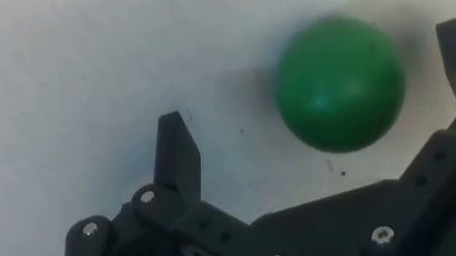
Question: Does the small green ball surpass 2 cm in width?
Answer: Yes.

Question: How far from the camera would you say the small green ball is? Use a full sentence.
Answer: From where the picture was taken, the small green ball is about 22.5 cm away.

